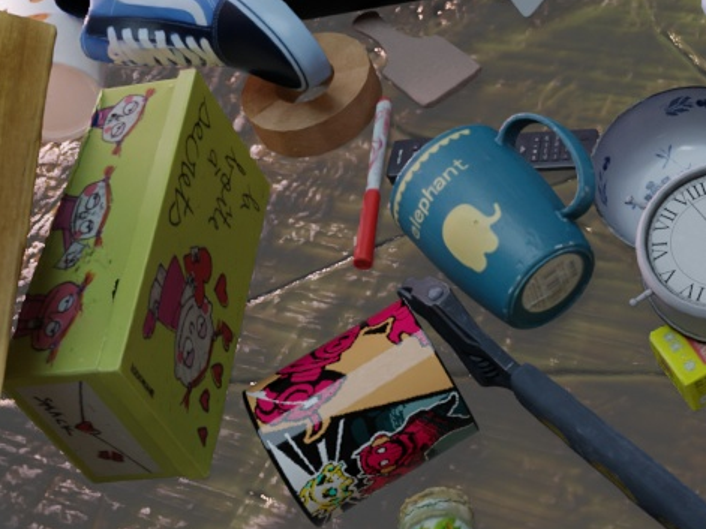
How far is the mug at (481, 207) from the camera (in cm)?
78.2
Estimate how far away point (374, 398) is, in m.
0.705
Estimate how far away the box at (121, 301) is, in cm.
81.4
